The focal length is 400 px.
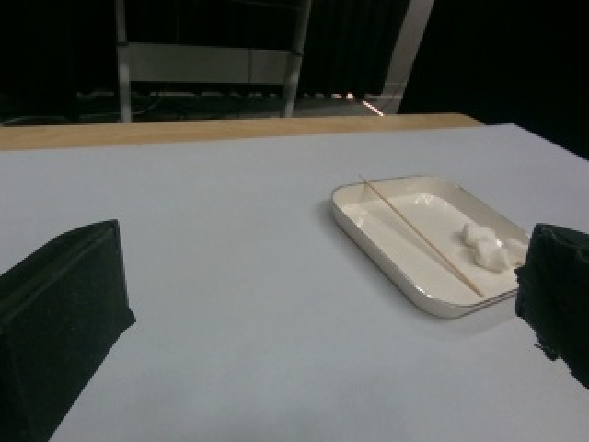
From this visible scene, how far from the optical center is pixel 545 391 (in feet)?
0.78

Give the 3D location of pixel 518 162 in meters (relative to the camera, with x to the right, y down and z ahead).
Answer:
(0.299, -0.077, 0.540)

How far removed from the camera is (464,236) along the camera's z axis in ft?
1.16

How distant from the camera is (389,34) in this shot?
2420mm

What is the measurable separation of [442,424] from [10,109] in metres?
1.87

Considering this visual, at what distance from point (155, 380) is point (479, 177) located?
1.380 feet

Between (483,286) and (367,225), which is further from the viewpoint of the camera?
(367,225)

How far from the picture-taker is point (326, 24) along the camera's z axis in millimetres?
2216

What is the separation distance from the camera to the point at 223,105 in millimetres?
2113

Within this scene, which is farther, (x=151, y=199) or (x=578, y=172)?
(x=578, y=172)

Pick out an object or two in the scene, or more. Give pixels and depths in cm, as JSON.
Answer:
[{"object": "tray", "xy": [372, 247], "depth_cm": 29.6}, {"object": "skewer", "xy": [424, 238], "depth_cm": 33.9}]

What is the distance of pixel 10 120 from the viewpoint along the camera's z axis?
1538 millimetres

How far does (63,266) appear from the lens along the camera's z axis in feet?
0.22

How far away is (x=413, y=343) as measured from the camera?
0.25m

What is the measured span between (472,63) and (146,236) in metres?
1.22

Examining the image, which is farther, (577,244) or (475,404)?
(475,404)

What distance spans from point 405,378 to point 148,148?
0.31 metres

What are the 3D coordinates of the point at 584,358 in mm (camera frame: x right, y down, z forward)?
(50, 24, 70)
